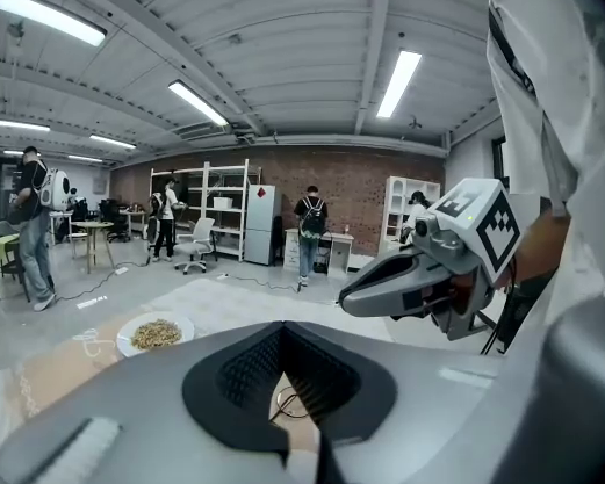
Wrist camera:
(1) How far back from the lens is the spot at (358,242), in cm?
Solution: Approx. 352.7 cm
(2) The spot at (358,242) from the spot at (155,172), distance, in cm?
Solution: Approx. 597.5 cm
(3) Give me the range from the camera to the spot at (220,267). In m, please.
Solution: Approx. 2.841 m
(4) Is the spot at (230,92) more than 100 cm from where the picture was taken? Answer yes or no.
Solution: Yes
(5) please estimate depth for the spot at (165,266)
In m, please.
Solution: Approx. 2.415 m
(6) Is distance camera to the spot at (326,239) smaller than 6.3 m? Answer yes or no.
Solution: Yes
